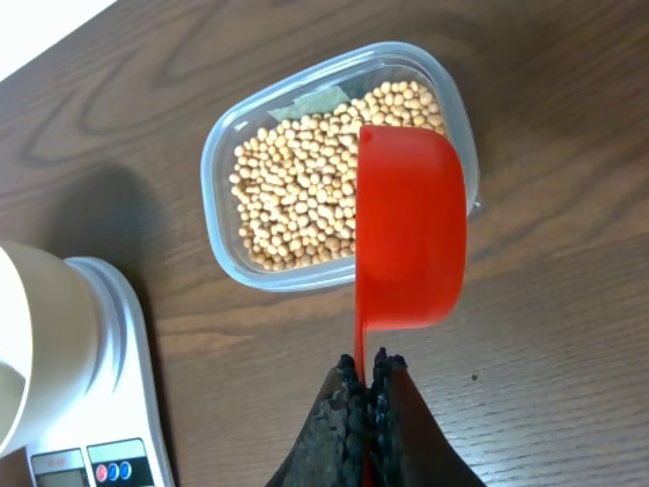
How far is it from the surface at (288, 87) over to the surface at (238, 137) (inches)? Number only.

1.8

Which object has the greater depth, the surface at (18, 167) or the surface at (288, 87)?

surface at (18, 167)

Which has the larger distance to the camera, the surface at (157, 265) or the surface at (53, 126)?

surface at (53, 126)

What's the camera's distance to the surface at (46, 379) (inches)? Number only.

11.9

